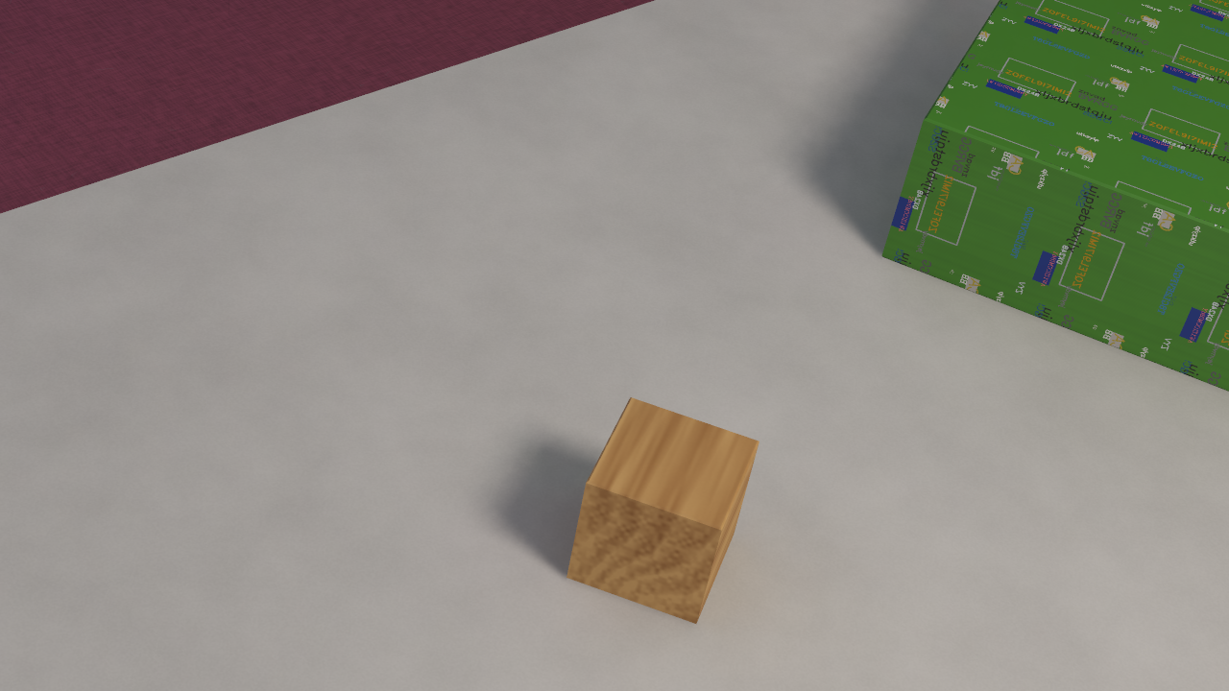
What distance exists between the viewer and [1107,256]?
0.665 metres

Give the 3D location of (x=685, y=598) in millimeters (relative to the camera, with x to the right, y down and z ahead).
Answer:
(20, 70, 552)

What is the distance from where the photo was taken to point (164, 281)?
63.3 centimetres

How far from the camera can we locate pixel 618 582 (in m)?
0.556

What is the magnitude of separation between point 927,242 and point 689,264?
0.274 feet

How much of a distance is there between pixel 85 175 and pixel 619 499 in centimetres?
130.5

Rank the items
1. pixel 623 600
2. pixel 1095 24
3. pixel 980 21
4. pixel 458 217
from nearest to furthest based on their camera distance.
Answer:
pixel 623 600 → pixel 458 217 → pixel 1095 24 → pixel 980 21

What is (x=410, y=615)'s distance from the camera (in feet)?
1.782

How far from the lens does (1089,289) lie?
0.674 meters

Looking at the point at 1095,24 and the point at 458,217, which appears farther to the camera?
the point at 1095,24

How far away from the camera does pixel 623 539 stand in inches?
21.49

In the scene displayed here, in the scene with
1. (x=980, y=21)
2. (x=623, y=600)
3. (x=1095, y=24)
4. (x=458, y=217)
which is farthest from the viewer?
(x=980, y=21)

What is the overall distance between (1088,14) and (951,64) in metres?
0.084

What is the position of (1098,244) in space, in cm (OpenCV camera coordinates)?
(16.1, -3.4, 66.3)

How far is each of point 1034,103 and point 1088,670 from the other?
210mm

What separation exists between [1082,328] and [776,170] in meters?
0.127

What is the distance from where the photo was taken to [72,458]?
56.8 centimetres

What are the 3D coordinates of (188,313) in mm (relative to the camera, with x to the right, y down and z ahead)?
(-133, -10, 623)

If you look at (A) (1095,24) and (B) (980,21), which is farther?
(B) (980,21)

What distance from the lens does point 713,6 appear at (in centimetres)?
81.7

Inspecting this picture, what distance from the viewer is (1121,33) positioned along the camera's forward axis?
73.0cm

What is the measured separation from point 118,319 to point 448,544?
5.29 inches

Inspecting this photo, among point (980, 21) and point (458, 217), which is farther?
point (980, 21)
